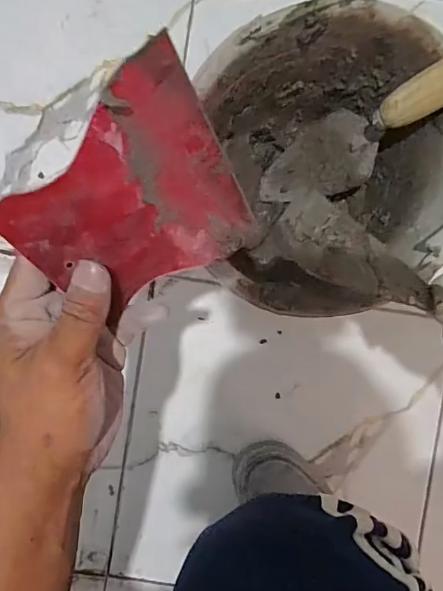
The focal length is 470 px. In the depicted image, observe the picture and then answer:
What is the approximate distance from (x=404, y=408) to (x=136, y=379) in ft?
1.16

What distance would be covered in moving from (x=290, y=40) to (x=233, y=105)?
7.5cm

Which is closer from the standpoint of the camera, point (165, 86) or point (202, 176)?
point (165, 86)

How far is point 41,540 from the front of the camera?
230 mm

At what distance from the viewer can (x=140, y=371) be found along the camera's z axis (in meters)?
0.59

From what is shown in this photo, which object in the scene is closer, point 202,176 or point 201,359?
point 202,176

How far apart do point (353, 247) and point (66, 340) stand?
0.527ft

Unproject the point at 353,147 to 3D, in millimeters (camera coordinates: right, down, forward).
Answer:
(142, -160, 533)

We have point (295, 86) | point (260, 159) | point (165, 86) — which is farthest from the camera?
point (260, 159)

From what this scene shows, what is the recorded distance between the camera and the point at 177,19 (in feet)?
2.02

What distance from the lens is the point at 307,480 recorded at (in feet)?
1.86

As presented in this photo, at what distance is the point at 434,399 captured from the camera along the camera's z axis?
63.3 cm

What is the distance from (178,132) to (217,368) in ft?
1.37

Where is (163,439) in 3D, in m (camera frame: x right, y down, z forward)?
(-0.076, 0.190, 0.596)

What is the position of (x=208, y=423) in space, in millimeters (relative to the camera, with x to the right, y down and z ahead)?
(-18, 169, 605)

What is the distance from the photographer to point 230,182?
26.0 centimetres

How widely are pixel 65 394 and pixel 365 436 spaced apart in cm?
50.0

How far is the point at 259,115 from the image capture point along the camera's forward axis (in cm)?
54.3

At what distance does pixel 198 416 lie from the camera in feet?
1.98

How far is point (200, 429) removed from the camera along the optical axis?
1.980 ft

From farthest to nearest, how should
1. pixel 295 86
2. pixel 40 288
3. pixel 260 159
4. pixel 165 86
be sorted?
pixel 260 159, pixel 295 86, pixel 40 288, pixel 165 86

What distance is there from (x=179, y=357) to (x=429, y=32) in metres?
0.42

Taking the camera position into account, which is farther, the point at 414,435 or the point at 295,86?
the point at 414,435
